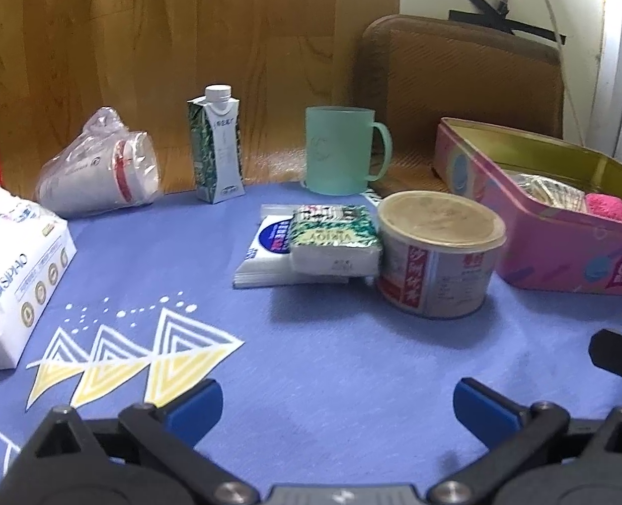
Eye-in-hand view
[request] Is the green mug at pixel x=344, y=148 farther from the camera than the green tissue pack at pixel x=334, y=245? Answer yes or no.
[reply] Yes.
[request] Out of the white-and-blue flat pack at pixel x=267, y=252 and the small carton at pixel x=217, y=153, which is closer in?
[reply] The white-and-blue flat pack.
[request] Where along the depth axis is the round can at pixel x=438, y=252, counting from the camera?
[reply] Approximately 195 mm.
[request] Guess how far the open pink macaron tin at pixel x=597, y=265 is from the lens.
[reply] Approximately 220 mm.
[request] Depth-wise, the surface at x=71, y=313 or the surface at x=463, y=102: which comes first?
[reply] The surface at x=71, y=313.
[request] Under 1100 mm from the camera, the surface at x=599, y=105? Answer yes or no.
[reply] Yes.
[request] Depth check: which is nearer the camera, the surface at x=429, y=370 or the surface at x=334, y=191?
[reply] The surface at x=429, y=370.
[request] Can you tell how far the surface at x=407, y=404 is from the camera?
[reply] Approximately 162 mm.
